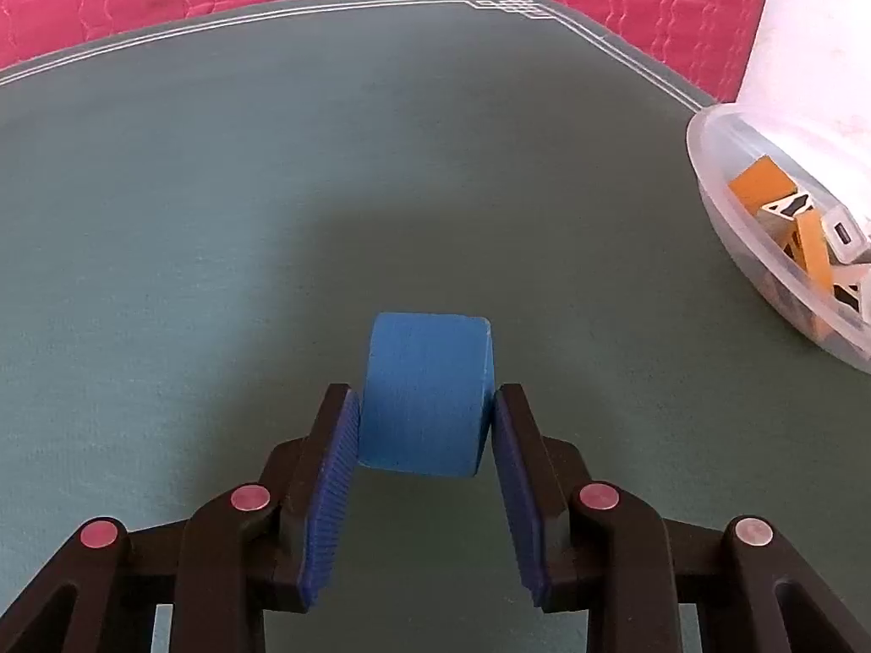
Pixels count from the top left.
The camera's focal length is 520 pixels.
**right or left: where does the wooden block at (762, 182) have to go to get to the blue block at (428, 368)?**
left

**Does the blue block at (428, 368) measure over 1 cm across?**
yes

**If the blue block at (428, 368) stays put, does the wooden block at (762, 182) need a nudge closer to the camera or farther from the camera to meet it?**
closer

